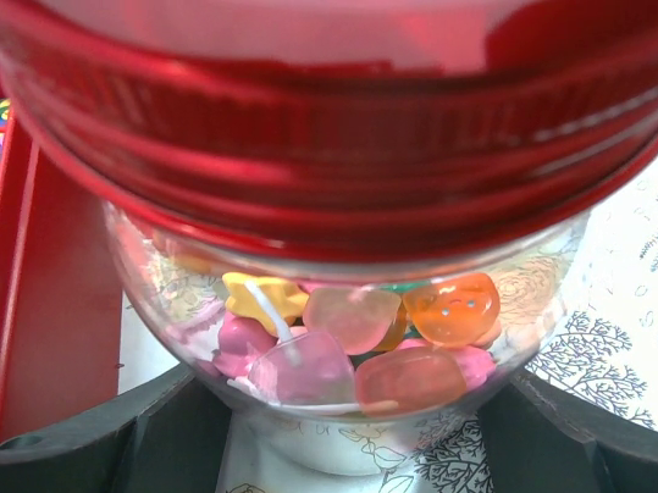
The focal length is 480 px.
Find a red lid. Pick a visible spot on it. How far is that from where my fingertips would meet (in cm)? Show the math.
Where the fingertips would meet: pixel (354, 355), depth: about 14.9 cm
Red lid: pixel (293, 158), depth: about 4.4 cm
Ahead = object depth - fingertip depth = 4.4 - 14.9 = -10.5 cm
Right of the fingertips: about -0.5 cm
Down from the fingertips: about -3.1 cm
Straight-line distance = sqrt(ahead^2 + right^2 + down^2) = sqrt((-10.5)^2 + (-0.5)^2 + (-3.1)^2) = 11.0 cm
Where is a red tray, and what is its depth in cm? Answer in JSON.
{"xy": [49, 292], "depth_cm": 11.9}
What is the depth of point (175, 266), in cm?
6.4
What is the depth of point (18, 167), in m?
0.115
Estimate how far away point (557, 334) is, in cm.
15.8
